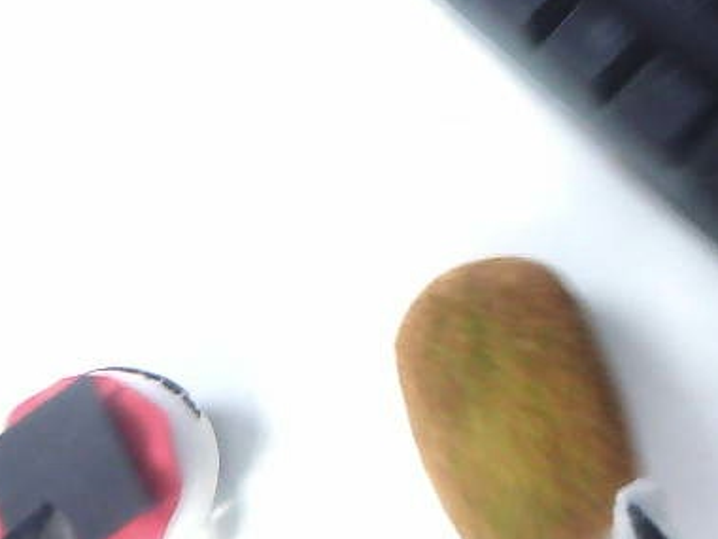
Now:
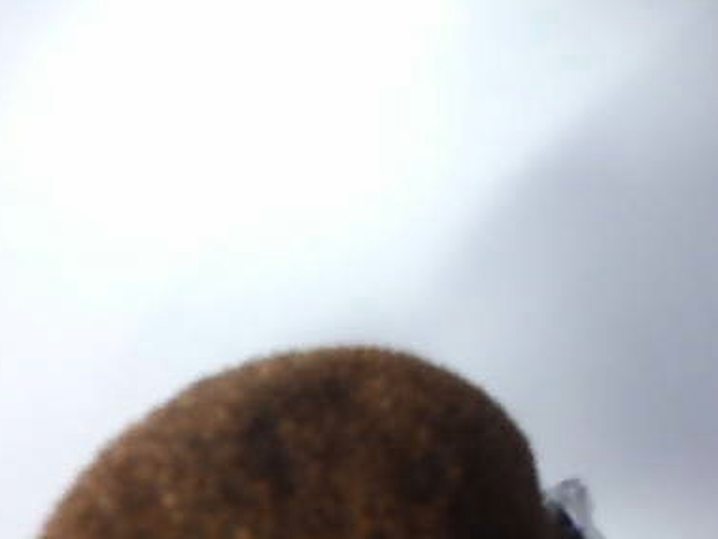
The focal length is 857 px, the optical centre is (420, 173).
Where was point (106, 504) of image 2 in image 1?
on the gripper
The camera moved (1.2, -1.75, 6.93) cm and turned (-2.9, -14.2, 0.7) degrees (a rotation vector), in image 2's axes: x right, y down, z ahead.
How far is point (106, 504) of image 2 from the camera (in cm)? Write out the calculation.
Same point in image 1: it moves with the camera, so can't triangulate
Depth by eye ≈ 7.0 cm
